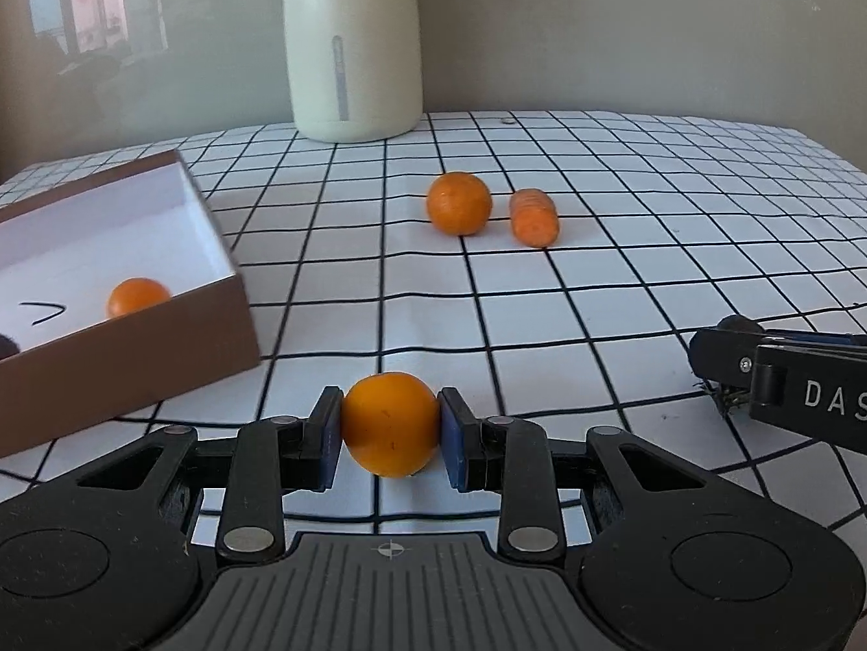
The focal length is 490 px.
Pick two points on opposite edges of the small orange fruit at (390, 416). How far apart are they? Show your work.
True size ≈ 3.1 cm
Edges: (390, 372), (390, 478)
Size in the image = 478 - 372 = 106 px
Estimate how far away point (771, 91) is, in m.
0.489
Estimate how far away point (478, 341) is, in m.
0.207
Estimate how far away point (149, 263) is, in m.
0.275
